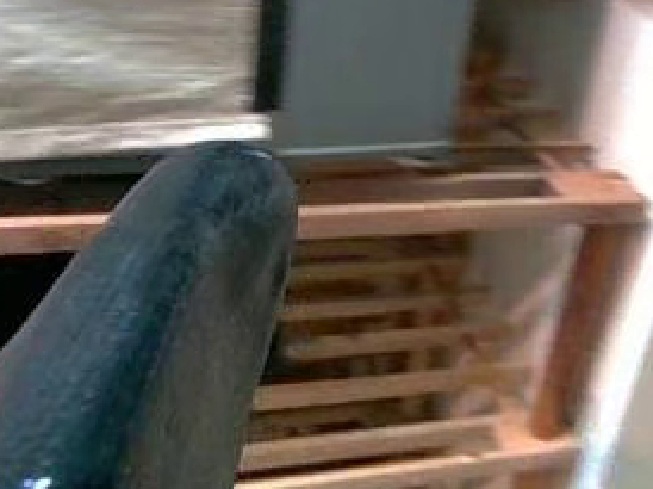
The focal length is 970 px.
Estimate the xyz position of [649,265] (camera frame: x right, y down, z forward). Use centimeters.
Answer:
(17.5, 1.2, 51.1)

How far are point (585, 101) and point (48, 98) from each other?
30.8cm

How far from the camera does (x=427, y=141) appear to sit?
18.78 inches

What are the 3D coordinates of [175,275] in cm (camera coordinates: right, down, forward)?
(-1.1, 0.2, 7.4)

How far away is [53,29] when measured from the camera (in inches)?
15.33

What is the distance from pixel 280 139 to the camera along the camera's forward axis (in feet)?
1.453

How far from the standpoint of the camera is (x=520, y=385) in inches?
25.27

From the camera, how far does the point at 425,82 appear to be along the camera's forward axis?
45.4 cm

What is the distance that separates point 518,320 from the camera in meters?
0.635

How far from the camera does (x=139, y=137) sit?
0.424 meters

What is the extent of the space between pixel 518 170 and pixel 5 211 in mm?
262

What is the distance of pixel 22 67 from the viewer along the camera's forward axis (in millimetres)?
395

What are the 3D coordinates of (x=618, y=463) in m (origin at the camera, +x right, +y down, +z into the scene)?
(0.174, 0.130, 0.577)

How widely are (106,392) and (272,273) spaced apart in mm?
38

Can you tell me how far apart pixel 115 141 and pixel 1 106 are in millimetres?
47

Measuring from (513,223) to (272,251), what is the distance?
411 millimetres

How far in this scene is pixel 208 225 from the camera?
0.082m

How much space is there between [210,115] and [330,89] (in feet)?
0.177
